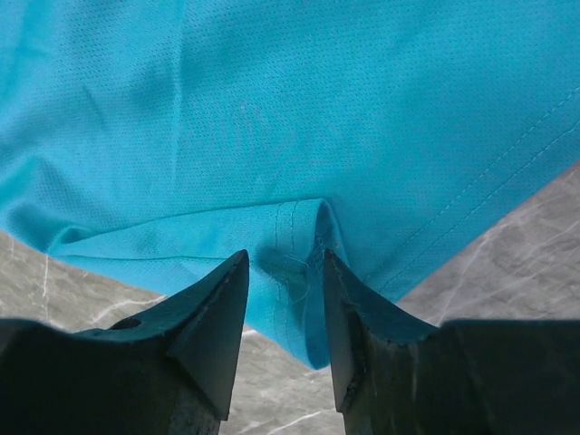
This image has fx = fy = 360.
Measured sideways from the fingers, the position of the cloth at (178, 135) is 4.6 cm to the left.
Along the gripper's pointing direction, the cloth lies ahead of the fingertips by 4.2 cm.
